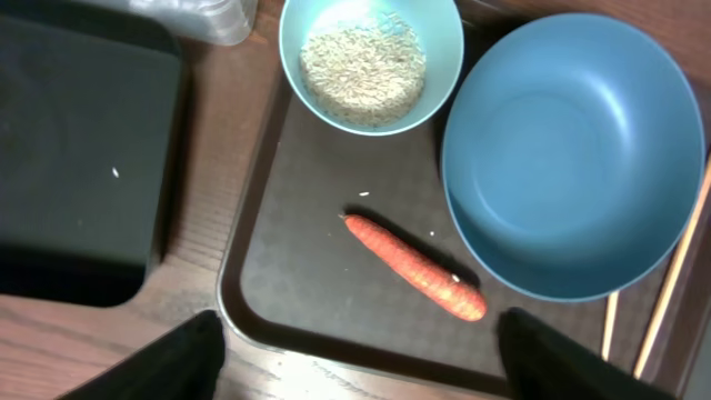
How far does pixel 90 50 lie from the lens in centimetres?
25.4

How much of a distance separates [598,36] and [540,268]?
6.96 inches

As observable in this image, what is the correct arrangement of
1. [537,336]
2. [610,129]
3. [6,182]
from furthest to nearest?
[610,129] → [6,182] → [537,336]

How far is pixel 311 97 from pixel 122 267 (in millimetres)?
188

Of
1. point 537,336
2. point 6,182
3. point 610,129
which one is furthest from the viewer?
point 610,129

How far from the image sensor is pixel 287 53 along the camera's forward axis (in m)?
0.233

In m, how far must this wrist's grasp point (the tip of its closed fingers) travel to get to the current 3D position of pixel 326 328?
0.205

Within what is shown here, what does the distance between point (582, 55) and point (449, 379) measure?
0.280 m

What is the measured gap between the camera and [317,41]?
0.855 feet

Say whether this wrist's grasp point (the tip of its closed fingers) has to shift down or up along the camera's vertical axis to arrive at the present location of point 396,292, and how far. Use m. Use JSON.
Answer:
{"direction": "down", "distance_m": 0.041}

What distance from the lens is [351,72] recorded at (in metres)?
0.257

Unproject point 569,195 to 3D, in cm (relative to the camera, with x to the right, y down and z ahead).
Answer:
(17.6, -0.5, 30.0)

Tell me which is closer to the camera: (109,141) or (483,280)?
(109,141)

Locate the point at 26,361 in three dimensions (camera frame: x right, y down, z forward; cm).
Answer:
(-24.7, 12.0, 26.6)

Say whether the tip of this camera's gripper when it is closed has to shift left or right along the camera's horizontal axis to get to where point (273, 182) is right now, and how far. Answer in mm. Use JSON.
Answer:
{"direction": "left", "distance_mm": 63}

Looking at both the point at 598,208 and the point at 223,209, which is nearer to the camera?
the point at 223,209

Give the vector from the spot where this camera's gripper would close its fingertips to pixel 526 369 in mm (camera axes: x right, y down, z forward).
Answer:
(39, 5, -14)

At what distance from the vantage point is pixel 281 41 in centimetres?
22.4

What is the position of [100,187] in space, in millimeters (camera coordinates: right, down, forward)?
(-188, -10, 261)

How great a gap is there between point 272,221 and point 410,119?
0.417 ft

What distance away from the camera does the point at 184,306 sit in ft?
0.906

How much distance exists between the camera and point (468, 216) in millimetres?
280

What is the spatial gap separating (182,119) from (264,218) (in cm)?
9.3

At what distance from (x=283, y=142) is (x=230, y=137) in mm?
40

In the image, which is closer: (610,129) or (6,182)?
(6,182)

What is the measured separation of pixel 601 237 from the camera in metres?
0.293

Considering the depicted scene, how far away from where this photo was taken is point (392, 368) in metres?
0.293
